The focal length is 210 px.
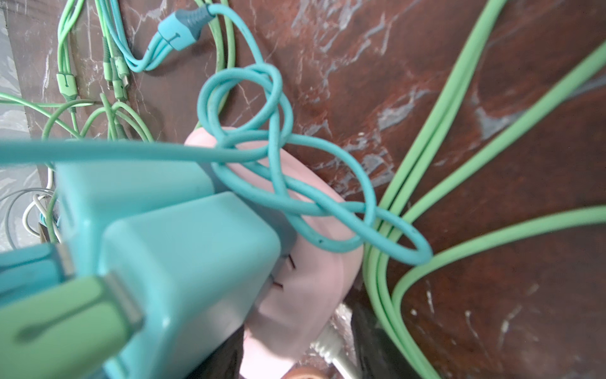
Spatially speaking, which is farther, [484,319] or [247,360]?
[247,360]

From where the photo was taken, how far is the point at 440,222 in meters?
0.077

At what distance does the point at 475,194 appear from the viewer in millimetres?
70

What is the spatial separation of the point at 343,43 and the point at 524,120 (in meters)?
0.064

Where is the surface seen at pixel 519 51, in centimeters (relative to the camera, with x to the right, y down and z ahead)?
(6.4, -3.7, 6.0)

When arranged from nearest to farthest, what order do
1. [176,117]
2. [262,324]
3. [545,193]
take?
[545,193] → [262,324] → [176,117]

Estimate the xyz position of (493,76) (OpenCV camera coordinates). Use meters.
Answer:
(0.060, -0.032, 0.064)

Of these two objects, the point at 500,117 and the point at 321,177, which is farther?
the point at 321,177

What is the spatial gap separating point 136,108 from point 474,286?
0.249m

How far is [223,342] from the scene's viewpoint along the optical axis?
7.0 cm

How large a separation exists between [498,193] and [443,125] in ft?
0.085

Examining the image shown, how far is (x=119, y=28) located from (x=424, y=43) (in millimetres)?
226

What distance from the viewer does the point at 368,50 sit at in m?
0.081

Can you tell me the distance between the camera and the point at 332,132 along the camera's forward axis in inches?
3.69

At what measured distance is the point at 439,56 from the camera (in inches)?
2.76

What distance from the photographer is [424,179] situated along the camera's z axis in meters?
0.077

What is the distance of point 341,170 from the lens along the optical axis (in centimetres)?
9.4

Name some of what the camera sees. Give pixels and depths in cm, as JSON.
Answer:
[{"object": "pink socket", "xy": [305, 296], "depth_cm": 7.8}]
